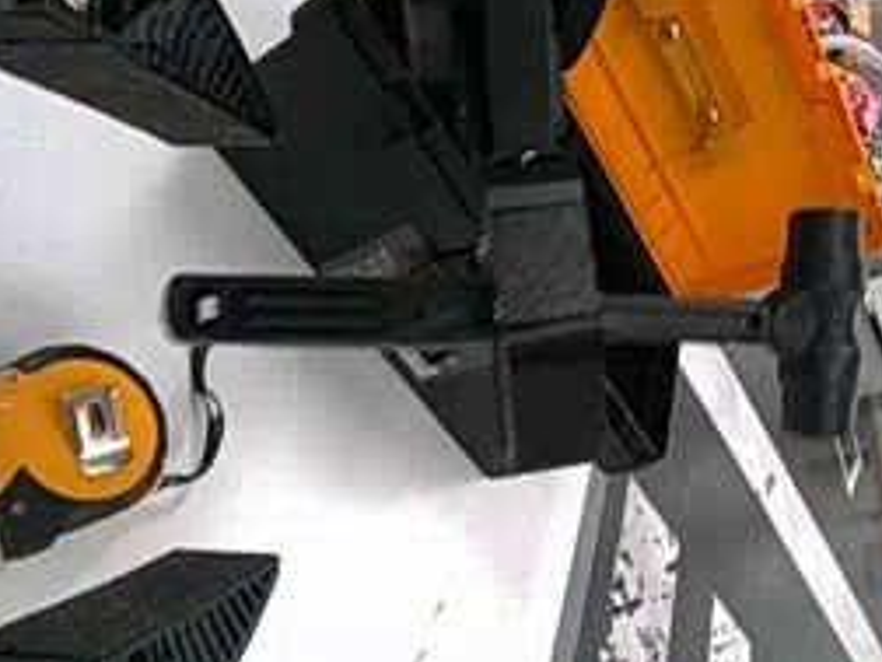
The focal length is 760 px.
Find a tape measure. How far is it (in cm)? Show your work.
Pixel: (54, 432)
Opposite edges: (39, 351), (114, 514)
Apparent span = √((114 − 39)² + (514 − 351)²) = 179 px
True span ≈ 7.1 cm
Distance = focal length × true span / apparent span = 760 × 7.1 / 179 = 30.1 cm
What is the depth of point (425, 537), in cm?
51.7
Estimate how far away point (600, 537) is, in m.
2.306
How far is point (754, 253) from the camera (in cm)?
64.6
